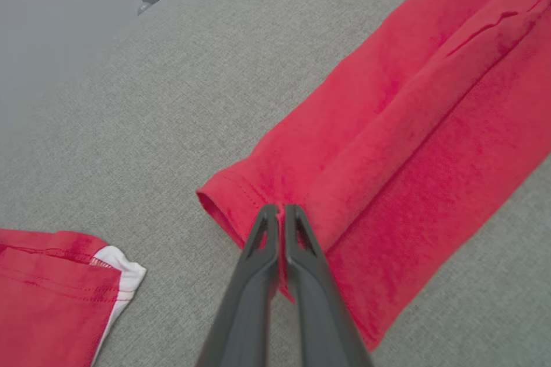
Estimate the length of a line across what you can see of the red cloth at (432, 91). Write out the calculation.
Actual size ≈ 12.7 cm
Endpoints: (370, 36), (527, 176)
Size in pixels = sqrt((527 - 370)^2 + (176 - 36)^2) = 210 px
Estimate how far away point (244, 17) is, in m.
0.25
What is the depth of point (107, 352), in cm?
14.6
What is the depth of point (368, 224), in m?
0.15
